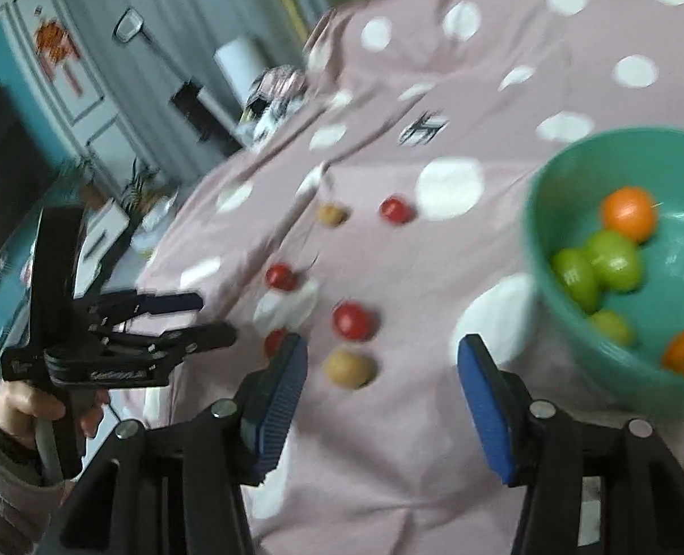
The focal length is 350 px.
I need to know which of the spot at column 344, row 314 and the spot at column 245, row 82 is farther from the camera. Answer: The spot at column 245, row 82 is further.
The spot at column 374, row 475 is it farther from camera than the spot at column 472, row 280? Write 1 for yes and 0 for no. Answer: 0
Looking at this photo, would you say the spot at column 621, row 12 is nearer to the camera than the spot at column 196, row 343? Write 1 for yes and 0 for no. Answer: 0
